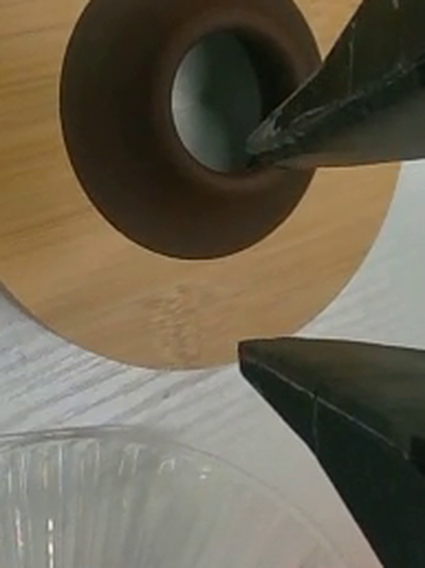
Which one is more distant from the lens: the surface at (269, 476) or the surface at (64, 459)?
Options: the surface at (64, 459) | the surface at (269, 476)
the surface at (269, 476)
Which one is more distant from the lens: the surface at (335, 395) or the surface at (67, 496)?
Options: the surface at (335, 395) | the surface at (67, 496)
the surface at (67, 496)
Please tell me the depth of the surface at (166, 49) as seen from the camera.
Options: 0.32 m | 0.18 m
0.18 m
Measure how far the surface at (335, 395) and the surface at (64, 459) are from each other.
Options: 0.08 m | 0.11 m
0.11 m
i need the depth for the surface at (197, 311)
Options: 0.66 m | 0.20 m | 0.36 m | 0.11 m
0.20 m
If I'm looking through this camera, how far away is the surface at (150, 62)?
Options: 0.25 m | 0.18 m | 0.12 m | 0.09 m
0.18 m
